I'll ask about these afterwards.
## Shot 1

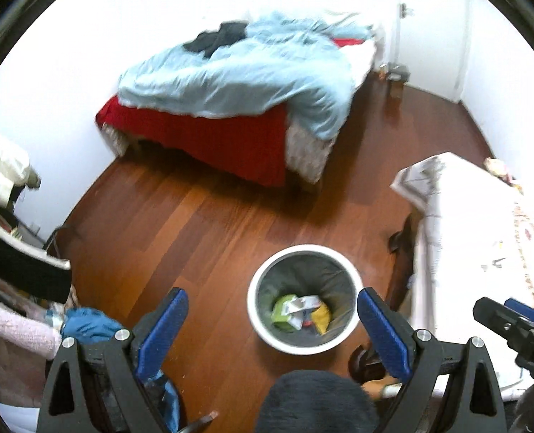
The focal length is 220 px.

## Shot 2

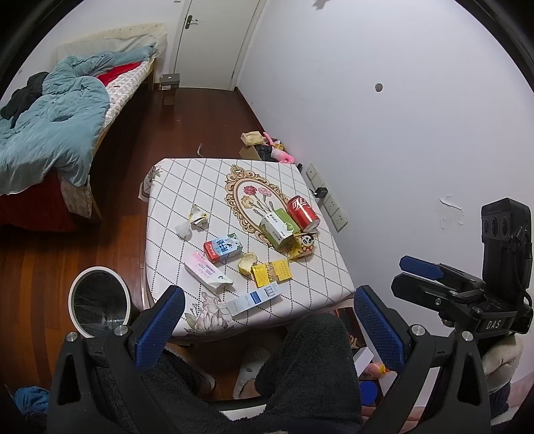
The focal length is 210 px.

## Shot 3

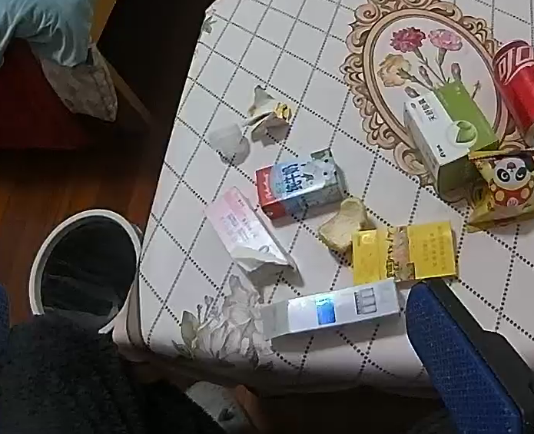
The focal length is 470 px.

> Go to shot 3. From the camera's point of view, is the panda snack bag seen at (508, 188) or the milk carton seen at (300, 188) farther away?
milk carton
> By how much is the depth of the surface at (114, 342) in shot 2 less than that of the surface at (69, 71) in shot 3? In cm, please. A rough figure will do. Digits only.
87
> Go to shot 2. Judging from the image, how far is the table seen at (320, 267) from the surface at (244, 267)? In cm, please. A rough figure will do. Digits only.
23
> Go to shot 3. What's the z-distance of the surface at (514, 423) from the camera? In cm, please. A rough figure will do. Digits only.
8
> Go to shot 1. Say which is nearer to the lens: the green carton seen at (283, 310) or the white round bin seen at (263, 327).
white round bin
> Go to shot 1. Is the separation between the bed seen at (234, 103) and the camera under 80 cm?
Yes.
